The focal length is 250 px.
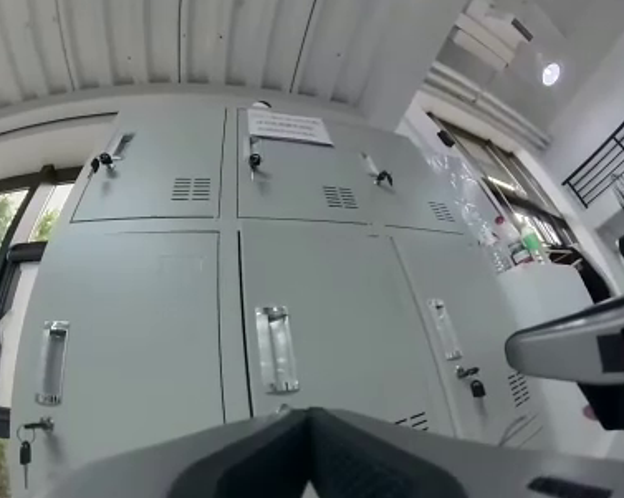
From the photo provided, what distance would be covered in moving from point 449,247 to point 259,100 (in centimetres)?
143.7

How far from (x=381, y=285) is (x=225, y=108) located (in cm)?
60.9

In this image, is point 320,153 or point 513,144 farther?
point 513,144

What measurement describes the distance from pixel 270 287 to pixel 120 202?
0.990ft

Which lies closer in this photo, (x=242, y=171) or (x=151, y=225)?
(x=151, y=225)

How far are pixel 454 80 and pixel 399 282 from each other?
15.564 feet

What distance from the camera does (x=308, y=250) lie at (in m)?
0.410

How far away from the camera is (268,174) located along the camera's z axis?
504 millimetres

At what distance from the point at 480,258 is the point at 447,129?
13.884ft

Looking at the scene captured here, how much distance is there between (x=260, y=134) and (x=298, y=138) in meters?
0.095

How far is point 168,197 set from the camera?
39.8cm

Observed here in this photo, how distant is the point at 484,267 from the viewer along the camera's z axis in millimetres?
535

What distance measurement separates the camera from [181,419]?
0.711ft

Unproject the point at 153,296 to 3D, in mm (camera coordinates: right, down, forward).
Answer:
(-210, 58, 292)

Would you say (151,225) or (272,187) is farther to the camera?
(272,187)

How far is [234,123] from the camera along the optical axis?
59.4cm

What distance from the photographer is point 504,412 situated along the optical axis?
322 mm

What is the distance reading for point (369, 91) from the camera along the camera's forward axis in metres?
1.609

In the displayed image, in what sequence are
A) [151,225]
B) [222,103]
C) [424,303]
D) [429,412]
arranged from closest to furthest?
[429,412], [151,225], [424,303], [222,103]

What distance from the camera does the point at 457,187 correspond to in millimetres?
889

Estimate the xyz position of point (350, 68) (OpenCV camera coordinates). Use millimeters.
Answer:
(256, -1221, 1539)

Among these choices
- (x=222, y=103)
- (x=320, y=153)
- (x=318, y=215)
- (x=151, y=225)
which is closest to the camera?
(x=151, y=225)

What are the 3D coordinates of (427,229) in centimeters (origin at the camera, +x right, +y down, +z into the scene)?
(26.2, -5.0, 54.7)
